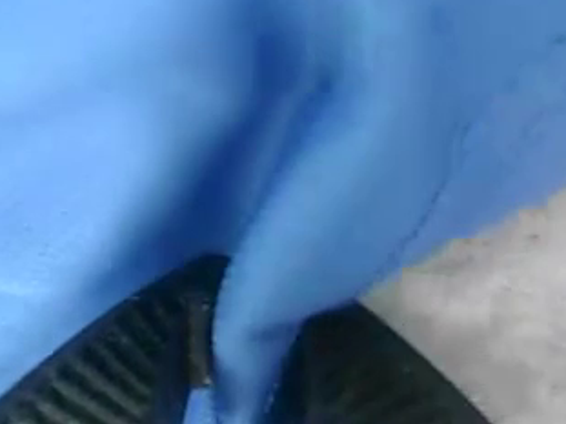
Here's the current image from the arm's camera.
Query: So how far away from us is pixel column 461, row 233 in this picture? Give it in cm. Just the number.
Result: 11.4
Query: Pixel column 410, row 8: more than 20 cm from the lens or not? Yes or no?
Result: no
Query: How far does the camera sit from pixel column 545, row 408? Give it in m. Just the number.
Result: 0.137
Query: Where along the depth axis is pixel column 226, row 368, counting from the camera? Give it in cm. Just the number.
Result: 12.0
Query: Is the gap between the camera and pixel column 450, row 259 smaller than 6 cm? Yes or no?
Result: no
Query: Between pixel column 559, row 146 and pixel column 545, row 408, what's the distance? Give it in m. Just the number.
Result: 0.054
